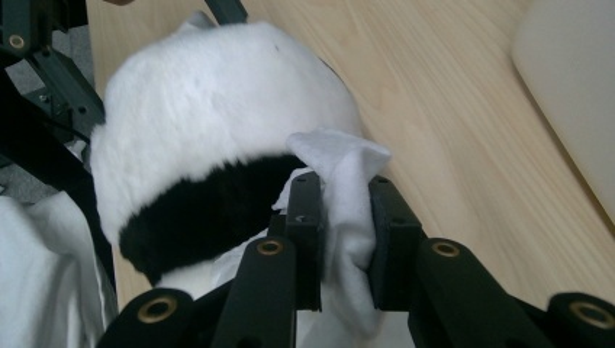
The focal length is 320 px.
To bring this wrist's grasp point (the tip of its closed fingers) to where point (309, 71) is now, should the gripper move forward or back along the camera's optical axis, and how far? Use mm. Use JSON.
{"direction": "forward", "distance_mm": 30}

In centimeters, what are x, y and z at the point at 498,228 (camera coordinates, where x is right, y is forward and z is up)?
(12.8, 21.0, -3.6)

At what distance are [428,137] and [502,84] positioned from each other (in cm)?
7.9

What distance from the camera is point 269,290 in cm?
5.5

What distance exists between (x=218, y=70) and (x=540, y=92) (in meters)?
0.229

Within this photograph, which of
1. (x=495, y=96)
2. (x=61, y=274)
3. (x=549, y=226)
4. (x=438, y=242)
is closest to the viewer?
(x=438, y=242)

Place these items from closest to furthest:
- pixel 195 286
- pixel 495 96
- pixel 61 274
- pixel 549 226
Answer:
1. pixel 195 286
2. pixel 549 226
3. pixel 495 96
4. pixel 61 274

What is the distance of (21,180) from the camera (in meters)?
1.079

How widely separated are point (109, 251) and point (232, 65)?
0.291m

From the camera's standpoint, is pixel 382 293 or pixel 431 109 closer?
pixel 382 293

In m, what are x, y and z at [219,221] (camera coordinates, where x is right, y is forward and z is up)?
(-0.037, 0.132, -0.020)

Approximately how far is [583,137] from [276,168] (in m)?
0.206

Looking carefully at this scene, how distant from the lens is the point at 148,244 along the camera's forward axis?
0.450 ft

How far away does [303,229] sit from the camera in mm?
72

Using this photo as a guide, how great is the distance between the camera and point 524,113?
241 mm

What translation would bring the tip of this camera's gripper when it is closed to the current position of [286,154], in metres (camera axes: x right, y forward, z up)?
(-0.016, 0.003, 0.014)

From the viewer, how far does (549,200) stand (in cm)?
21.2

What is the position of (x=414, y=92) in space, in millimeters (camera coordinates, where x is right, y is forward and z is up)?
(89, 262, 68)

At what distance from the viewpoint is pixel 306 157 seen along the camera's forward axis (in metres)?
0.099

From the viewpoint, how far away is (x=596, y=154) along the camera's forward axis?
0.631 feet

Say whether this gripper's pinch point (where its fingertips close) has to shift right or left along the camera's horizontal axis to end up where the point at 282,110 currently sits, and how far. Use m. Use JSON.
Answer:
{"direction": "left", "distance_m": 0.019}

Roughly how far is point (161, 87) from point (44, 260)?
0.250m

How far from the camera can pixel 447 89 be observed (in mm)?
259

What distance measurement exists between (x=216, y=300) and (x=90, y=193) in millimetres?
380

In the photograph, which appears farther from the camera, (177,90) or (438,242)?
(177,90)

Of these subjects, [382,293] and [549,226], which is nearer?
[382,293]

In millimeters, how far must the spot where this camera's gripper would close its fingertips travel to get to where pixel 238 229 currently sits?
39
